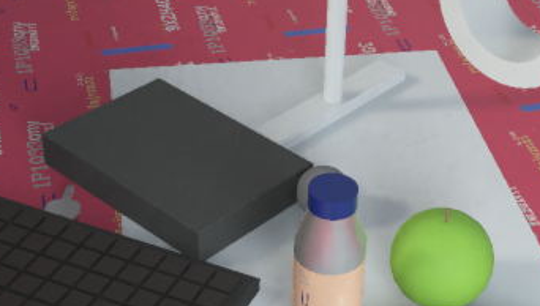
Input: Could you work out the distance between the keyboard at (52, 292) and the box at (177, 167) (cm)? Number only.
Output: 14.1
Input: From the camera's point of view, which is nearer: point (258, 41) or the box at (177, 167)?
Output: box at (177, 167)
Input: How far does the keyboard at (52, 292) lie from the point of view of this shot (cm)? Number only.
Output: 76.6
